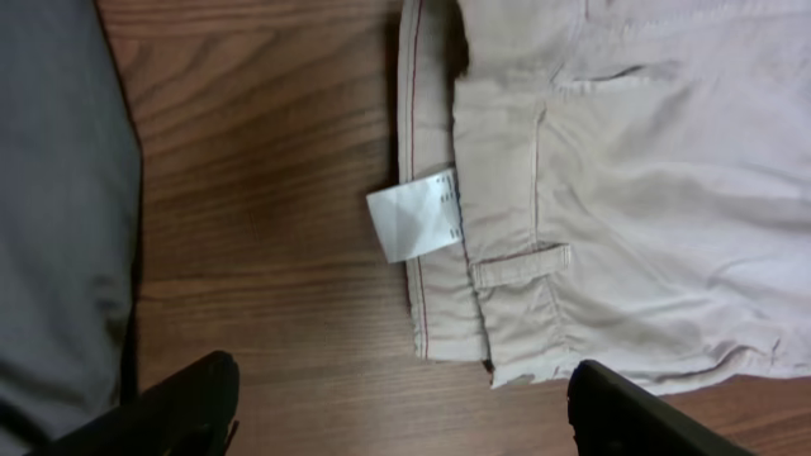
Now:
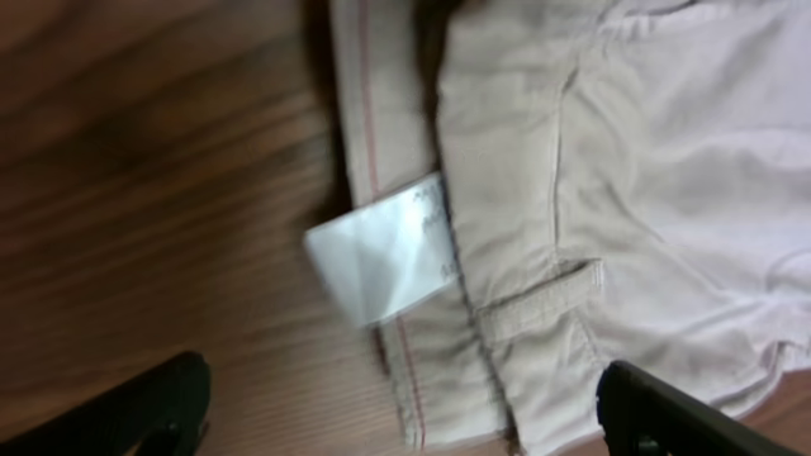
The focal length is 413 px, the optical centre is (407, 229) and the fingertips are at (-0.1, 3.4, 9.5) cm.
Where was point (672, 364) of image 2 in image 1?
[622, 332]
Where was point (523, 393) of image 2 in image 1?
[497, 325]
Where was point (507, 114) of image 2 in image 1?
[497, 135]
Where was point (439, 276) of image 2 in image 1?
[448, 236]
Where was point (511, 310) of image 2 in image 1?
[495, 267]
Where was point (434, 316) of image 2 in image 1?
[442, 263]
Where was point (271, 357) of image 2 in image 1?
[335, 283]
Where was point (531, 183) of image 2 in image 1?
[515, 182]
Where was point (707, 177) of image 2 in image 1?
[655, 193]
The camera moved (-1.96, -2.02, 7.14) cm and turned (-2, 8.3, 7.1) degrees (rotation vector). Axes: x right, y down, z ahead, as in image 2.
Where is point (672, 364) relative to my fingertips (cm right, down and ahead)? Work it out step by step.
Match in image 1: (622, 332)
Lens distortion: small
Without the rotation = (622, 332) rotated by (2, -8.3, -7.1) degrees = (559, 289)
Parallax in x = 559 - 672 = -113 px
Pixels from centre = 559 - 407 = 152 px
Depth = (focal length * move right - pixels from centre * move ahead) / parallax = (413 * (-1.96) - 152 * 7.14) / (-113) = (-809.48 - 1085.28) / (-113) = -1894.76 / (-113) = 16.8 cm
Right of the camera ~ 10.9 cm
Down from the camera ~ 5.6 cm
Offset = (right, down, depth) - fingertips = (10.9, 5.6, 16.8) - (-0.1, 3.4, 9.5) = (11.0, 2.2, 7.3) cm
Is that point where the fingertips would close? no
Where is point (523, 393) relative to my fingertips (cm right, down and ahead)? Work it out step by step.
Match in image 1: (497, 325)
Lens distortion: small
Without the rotation = (497, 325) rotated by (2, -8.3, -7.1) degrees = (445, 300)
Parallax in y = 300 - 393 = -93 px
Pixels from centre = 300 - 229 = 71 px
Depth = (focal length * move down - pixels from centre * move ahead) / parallax = (413 * (-2.02) - 71 * 7.14) / (-93) = (-834.26 - 506.94) / (-93) = -1341.2 / (-93) = 14.4 cm
Right of the camera = (x - centre x) * depth / focal length = (523 - 407) * 14.4 / 413 = 4.0 cm
Down from the camera = (y - centre y) * depth / focal length = (393 - 229) * 14.4 / 413 = 5.7 cm
Offset = (right, down, depth) - fingertips = (4.0, 5.7, 14.4) - (-0.1, 3.4, 9.5) = (4.1, 2.3, 4.9) cm
Is that point where the fingertips would close? no
